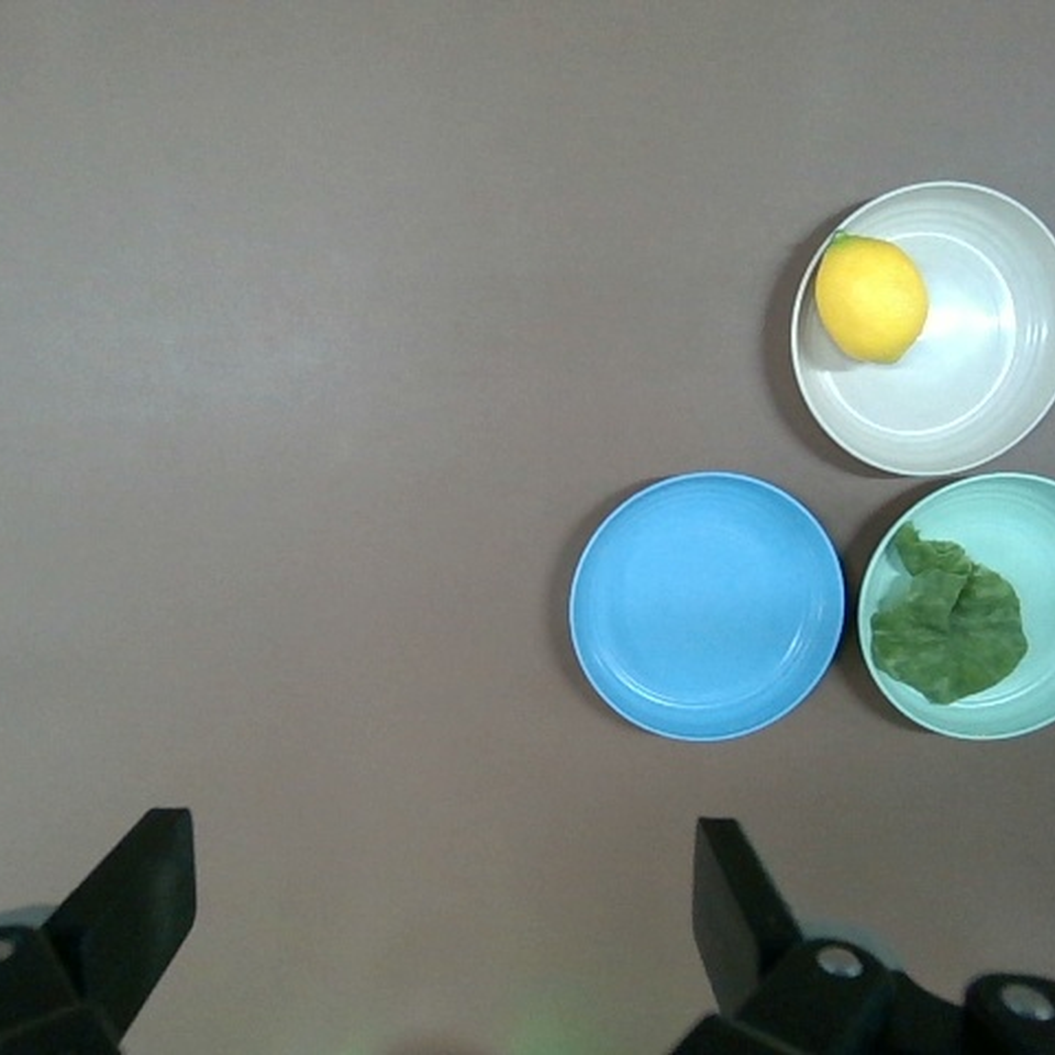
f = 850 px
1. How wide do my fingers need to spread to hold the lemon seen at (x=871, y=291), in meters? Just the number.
0.070
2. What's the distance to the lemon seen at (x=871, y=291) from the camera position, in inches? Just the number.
21.1
